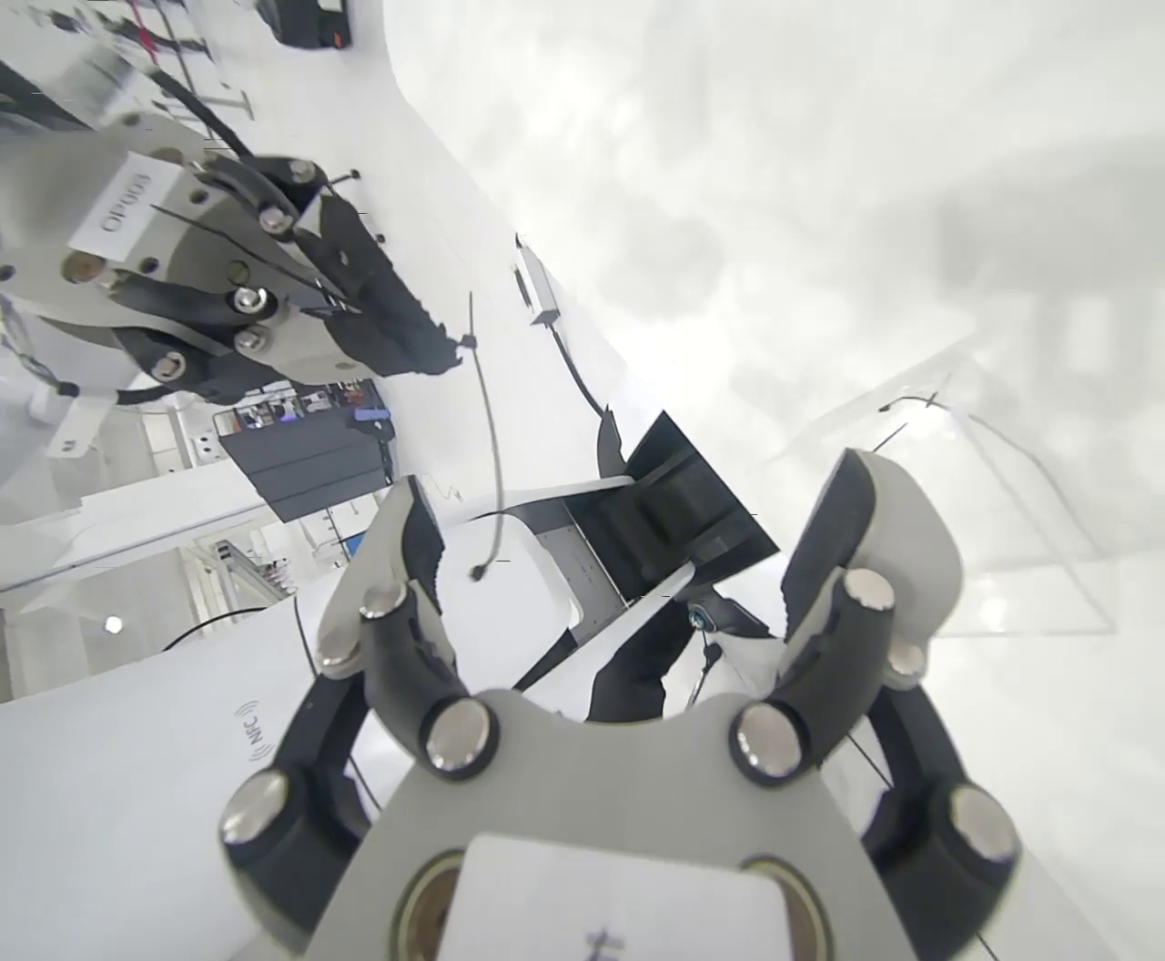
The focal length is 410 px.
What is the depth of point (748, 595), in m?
0.745
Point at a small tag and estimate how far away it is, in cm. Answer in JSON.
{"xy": [528, 899], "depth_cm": 4.6}
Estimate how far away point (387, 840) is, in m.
0.050
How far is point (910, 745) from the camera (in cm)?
6.6
